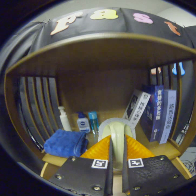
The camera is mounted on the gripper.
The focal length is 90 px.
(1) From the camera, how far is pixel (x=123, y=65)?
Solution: Roughly 34.5 centimetres.
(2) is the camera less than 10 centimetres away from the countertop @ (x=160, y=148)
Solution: no
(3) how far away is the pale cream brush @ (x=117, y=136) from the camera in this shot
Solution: 12.5 centimetres.
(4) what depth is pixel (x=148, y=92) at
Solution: It's 29.9 centimetres away.
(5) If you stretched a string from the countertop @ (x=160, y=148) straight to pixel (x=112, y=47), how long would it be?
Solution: approx 41.3 centimetres
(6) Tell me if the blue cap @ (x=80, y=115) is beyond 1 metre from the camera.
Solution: no
